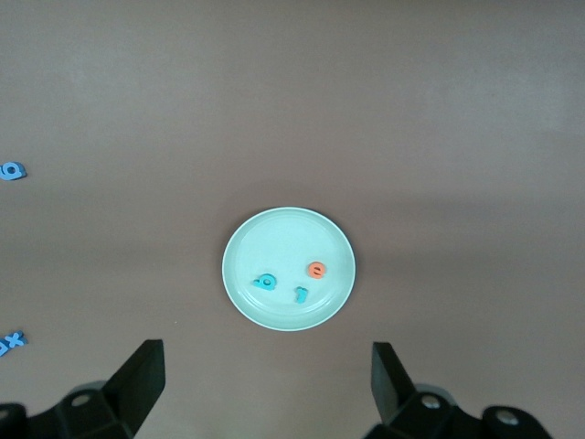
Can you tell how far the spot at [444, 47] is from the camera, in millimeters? about 472 mm
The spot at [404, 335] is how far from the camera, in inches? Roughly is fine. about 23 in
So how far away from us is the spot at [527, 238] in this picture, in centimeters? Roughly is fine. about 54 cm
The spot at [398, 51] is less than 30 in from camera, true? yes
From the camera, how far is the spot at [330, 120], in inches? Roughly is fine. about 20 in
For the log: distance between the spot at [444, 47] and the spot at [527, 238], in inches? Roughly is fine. about 12 in
